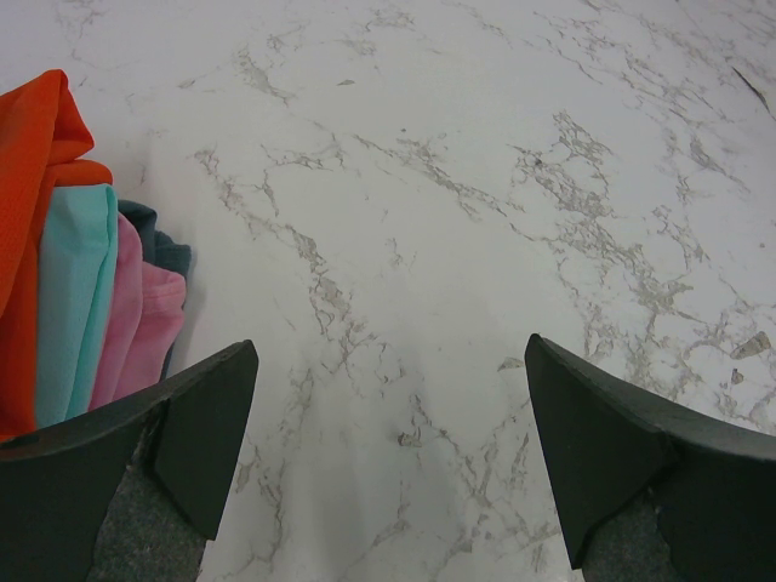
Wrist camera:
<question>Still short of the teal shirt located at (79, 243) after the jaws advance 6 cm straight ahead?</question>
<answer>no</answer>
<question>Would the marble remain out ahead of the end effector after it moves 28 cm forward?</question>
<answer>no</answer>
<question>left or right of the jaws: the teal shirt</question>
<answer>left</answer>
<question>How far does the marble sit to either side of the jaws, in cm?</question>
<answer>right 1.0 cm</answer>
